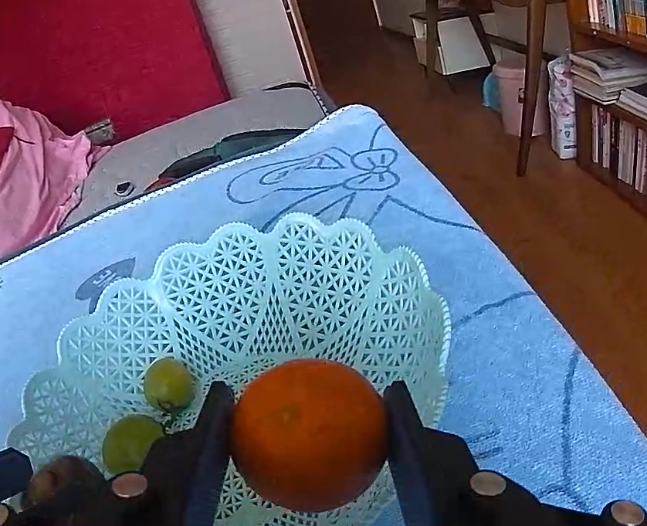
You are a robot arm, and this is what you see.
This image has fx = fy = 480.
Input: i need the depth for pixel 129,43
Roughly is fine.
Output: It's about 261 centimetres away.
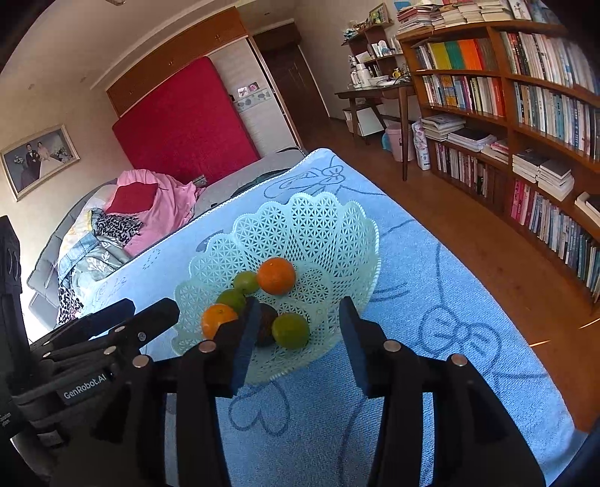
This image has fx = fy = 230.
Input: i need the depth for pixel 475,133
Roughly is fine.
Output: It's about 101 centimetres away.
